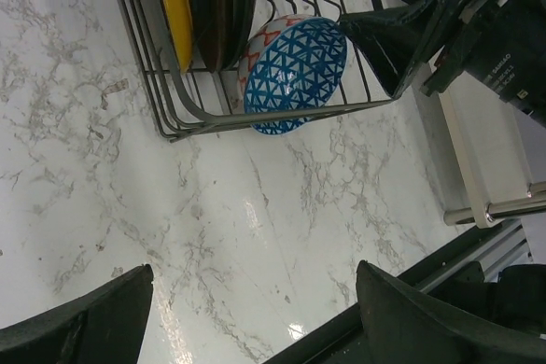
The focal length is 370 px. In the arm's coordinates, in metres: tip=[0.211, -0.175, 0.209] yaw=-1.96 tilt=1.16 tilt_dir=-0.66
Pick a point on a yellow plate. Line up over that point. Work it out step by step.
Yellow plate: at (178, 22)
Where the gripper would land: (134, 287)
Gap right in the picture ≈ -0.004 m
Gap up in the picture ≈ 0.192 m
Picture right, in the arm's axes = (cos(yaw), sin(yaw)) = (cos(-1.96), sin(-1.96)) = (-0.379, -0.925)
Picture up, in the arm's axes = (-sin(yaw), cos(yaw)) = (0.925, -0.379)
Move = gap right × picture right + gap up × picture up = -0.004 × (-0.379, -0.925) + 0.192 × (0.925, -0.379) = (0.179, -0.069) m
New position = tip + move = (0.211, -0.175) + (0.179, -0.069) = (0.390, -0.244) m
Distance to move = √(0.179² + (-0.069)²) = 0.192 m
Lined up before moving (within 0.02 m)? 0.192 ≥ 0.02, so no
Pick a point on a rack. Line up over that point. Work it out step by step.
Rack: at (199, 109)
Where the gripper would land: (134, 287)
Gap right in the picture ≈ 0.009 m
Gap up in the picture ≈ 0.116 m
Picture right, in the arm's axes = (cos(yaw), sin(yaw)) = (cos(-1.96), sin(-1.96)) = (-0.379, -0.925)
Picture up, in the arm's axes = (-sin(yaw), cos(yaw)) = (0.925, -0.379)
Move = gap right × picture right + gap up × picture up = 0.009 × (-0.379, -0.925) + 0.116 × (0.925, -0.379) = (0.104, -0.052) m
New position = tip + move = (0.211, -0.175) + (0.104, -0.052) = (0.315, -0.227) m
Distance to move = √(0.104² + (-0.052)²) = 0.116 m
Lined up before moving (within 0.02 m)? 0.116 ≥ 0.02, so no
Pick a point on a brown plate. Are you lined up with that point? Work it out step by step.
Brown plate: at (211, 14)
Where the gripper would land: (134, 287)
Gap right in the picture ≈ 0.018 m
Gap up in the picture ≈ 0.201 m
Picture right, in the arm's axes = (cos(yaw), sin(yaw)) = (cos(-1.96), sin(-1.96)) = (-0.379, -0.925)
Picture up, in the arm's axes = (-sin(yaw), cos(yaw)) = (0.925, -0.379)
Move = gap right × picture right + gap up × picture up = 0.018 × (-0.379, -0.925) + 0.201 × (0.925, -0.379) = (0.179, -0.093) m
New position = tip + move = (0.211, -0.175) + (0.179, -0.093) = (0.390, -0.268) m
Distance to move = √(0.179² + (-0.093)²) = 0.202 m
Lined up (within 0.02 m)? 0.202 ≥ 0.02, so no
